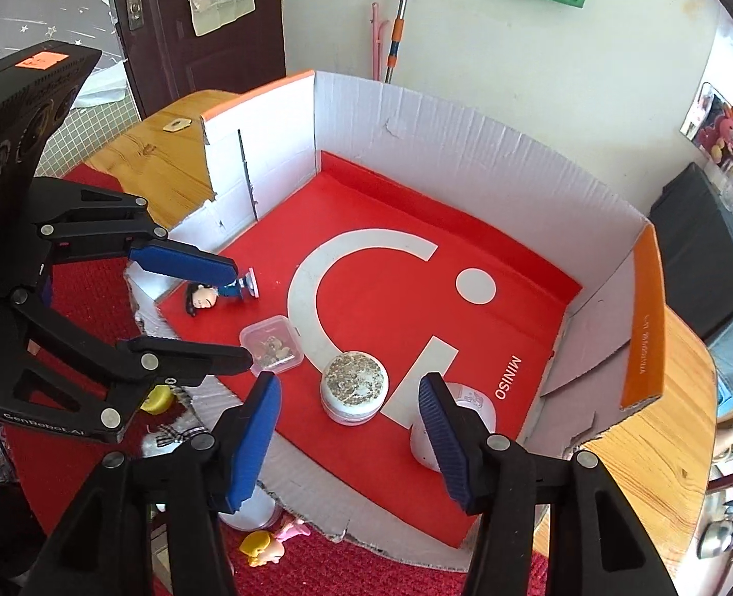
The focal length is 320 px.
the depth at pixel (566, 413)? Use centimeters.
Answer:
14.9cm
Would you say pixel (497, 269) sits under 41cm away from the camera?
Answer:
yes
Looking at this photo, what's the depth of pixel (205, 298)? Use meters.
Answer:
0.190m
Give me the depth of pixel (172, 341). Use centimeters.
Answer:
10.5cm
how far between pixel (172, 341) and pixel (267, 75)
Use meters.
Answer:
1.727m
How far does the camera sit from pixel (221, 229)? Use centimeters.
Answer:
23.0cm
